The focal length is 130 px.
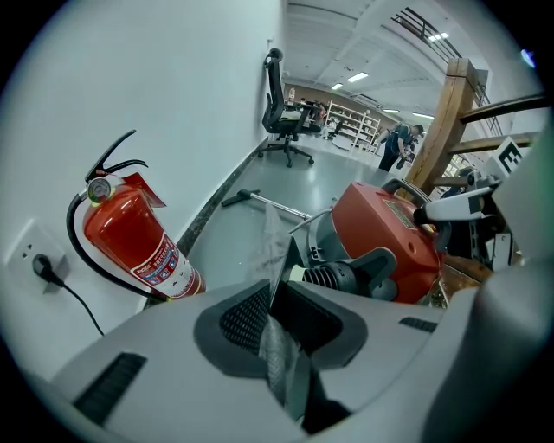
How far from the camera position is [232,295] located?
0.232 feet

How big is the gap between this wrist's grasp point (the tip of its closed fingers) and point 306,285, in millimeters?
27

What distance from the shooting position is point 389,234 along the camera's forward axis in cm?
11.0

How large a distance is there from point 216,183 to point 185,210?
28.5 cm

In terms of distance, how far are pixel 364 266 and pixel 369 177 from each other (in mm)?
2159

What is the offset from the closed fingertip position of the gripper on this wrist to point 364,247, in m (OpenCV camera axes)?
(0.097, -0.019, 0.026)

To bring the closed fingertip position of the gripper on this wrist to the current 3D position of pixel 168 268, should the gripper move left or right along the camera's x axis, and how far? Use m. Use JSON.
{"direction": "left", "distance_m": 0.239}

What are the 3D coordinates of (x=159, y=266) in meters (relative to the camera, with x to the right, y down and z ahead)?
(-0.231, 0.095, 0.198)

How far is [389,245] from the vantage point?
109mm

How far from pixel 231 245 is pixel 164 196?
0.334 metres

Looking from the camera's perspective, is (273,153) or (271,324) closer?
(271,324)

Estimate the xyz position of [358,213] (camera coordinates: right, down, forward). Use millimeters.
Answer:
(107, -7, 153)

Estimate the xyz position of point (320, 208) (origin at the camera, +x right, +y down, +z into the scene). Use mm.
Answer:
(314, -77, 896)

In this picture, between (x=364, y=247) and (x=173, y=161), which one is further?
(x=173, y=161)

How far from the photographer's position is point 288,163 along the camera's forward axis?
1.316 meters

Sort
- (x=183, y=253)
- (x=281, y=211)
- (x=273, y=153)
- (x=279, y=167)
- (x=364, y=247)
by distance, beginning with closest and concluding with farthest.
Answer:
1. (x=364, y=247)
2. (x=183, y=253)
3. (x=281, y=211)
4. (x=279, y=167)
5. (x=273, y=153)

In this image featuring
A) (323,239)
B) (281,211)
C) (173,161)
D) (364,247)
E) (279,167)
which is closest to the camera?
(364,247)

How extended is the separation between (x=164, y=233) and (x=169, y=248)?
1.38 inches

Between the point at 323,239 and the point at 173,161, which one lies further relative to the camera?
the point at 173,161

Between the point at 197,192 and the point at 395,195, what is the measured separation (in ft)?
2.214

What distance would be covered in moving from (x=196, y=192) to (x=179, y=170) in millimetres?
148

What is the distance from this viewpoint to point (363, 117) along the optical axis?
4.372 m

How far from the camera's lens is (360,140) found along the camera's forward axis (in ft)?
16.277

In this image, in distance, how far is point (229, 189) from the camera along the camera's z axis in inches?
34.13

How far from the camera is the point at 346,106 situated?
4303 mm

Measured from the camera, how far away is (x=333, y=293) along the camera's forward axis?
0.240 feet

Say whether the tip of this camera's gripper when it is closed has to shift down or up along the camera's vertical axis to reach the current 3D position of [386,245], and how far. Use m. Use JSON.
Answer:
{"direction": "up", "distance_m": 0.026}
